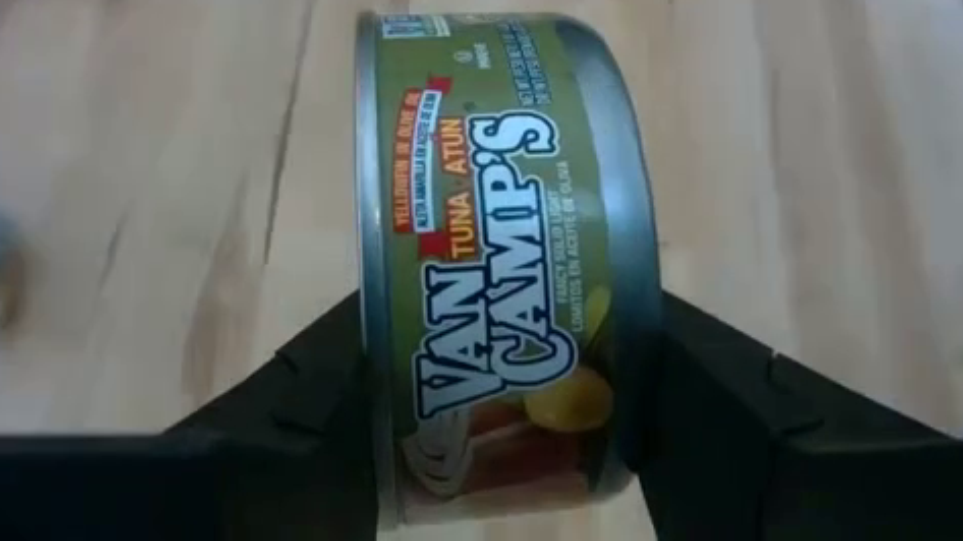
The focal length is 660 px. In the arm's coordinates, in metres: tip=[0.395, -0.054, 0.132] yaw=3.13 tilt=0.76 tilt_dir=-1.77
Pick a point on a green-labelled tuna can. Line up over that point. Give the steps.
Green-labelled tuna can: pixel (501, 249)
Going straight down, the gripper lands at: (508, 296)
Error right in the image ≈ -0.009 m
Error up in the image ≈ -0.002 m
Image right, in the arm's axes = (cos(yaw), sin(yaw)) = (cos(3.13), sin(3.13)) = (-1.000, 0.012)
Image up, in the arm's axes = (-sin(yaw), cos(yaw)) = (-0.012, -1.000)
Move = error right * image right + error up * image up = -0.009 * (-1.000, 0.012) + (-0.002) * (-0.012, -1.000) = (0.009, 0.002) m
New position = tip + move = (0.395, -0.054) + (0.009, 0.002) = (0.404, -0.052) m
Length of the move = sqrt(0.009^2 + 0.002^2) = 0.009 m
Lined up before the move (within 0.02 m)? 0.009 < 0.02, so yes
